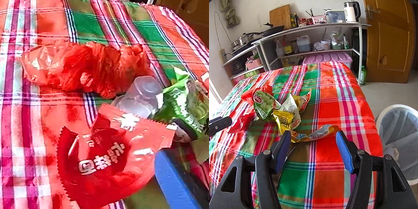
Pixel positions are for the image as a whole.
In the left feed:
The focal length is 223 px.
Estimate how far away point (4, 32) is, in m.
0.257
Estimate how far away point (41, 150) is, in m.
0.164
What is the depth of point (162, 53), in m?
0.302
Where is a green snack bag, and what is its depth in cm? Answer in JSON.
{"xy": [188, 104], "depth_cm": 15.9}
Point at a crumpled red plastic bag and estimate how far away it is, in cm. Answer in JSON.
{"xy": [87, 65], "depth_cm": 18.5}
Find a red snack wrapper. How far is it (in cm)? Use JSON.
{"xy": [108, 160], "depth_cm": 15.1}
